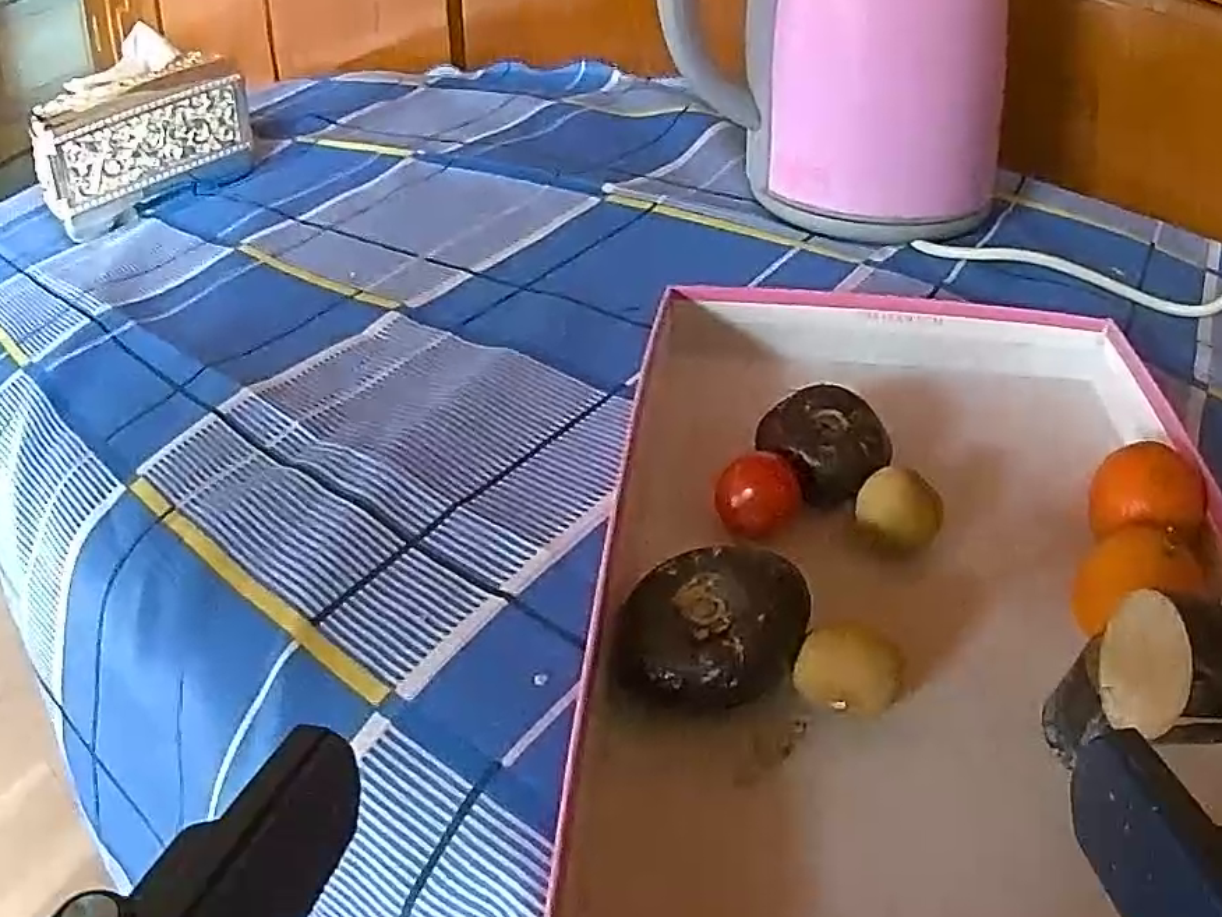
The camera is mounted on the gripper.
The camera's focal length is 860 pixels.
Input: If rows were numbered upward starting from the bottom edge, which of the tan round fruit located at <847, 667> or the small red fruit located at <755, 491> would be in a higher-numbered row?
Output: the small red fruit
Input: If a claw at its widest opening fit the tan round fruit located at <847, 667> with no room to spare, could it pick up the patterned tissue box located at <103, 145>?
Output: no
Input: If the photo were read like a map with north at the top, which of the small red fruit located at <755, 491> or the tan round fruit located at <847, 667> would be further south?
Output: the tan round fruit
